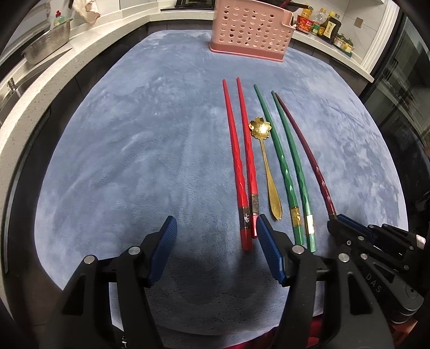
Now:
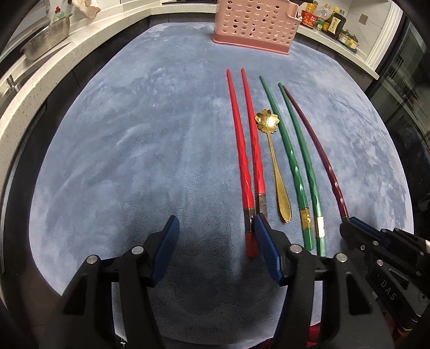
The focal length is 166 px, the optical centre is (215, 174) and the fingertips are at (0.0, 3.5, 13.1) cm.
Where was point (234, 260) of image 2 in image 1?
[230, 253]
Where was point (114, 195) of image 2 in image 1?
[120, 197]
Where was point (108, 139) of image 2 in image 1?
[114, 145]
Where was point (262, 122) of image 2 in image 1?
[256, 129]
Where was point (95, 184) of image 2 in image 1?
[102, 186]
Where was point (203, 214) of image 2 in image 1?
[202, 213]
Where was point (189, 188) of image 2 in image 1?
[189, 189]
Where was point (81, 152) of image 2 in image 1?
[87, 156]
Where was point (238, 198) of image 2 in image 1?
[233, 198]
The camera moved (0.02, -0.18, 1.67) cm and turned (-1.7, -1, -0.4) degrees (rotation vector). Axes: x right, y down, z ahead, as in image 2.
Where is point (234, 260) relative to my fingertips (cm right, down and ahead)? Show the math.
Match in image 1: (230, 253)
Lens distortion: significant, but it mostly cancels in the depth
With the camera's turn undone = (230, 253) rotated by (1.7, 1, 0.4) degrees = (232, 247)
Disparity in y = 247 - 260 = -13 px
Pixels from centre = 247 - 174 = 73 px
Depth = (focal length · move down - pixels from centre · move ahead) / disparity = (166 · (-0.18) - 73 · 1.67) / (-13) = (-29.88 - 121.91) / (-13) = -151.79 / (-13) = 11.7 cm
Right of the camera ≈ 1.5 cm
Down from the camera ≈ 6.7 cm
From the fingertips = (right, down, depth) - fingertips = (1.5, 6.7, 11.7) - (0.0, 3.5, 13.1) = (1.5, 3.2, -1.4) cm
Is that point where the fingertips would close? no
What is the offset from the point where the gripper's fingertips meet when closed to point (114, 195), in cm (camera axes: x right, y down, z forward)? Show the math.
Match in image 1: (120, 197)
Lens distortion: too large to triangulate
Estimated depth ≈ 12.5 cm
Right of the camera ≈ -8.9 cm
Down from the camera ≈ 1.9 cm
From the fingertips = (right, down, depth) - fingertips = (-8.9, 1.9, 12.5) - (0.0, 3.5, 13.1) = (-8.9, -1.6, -0.6) cm
Is that point where the fingertips would close? no
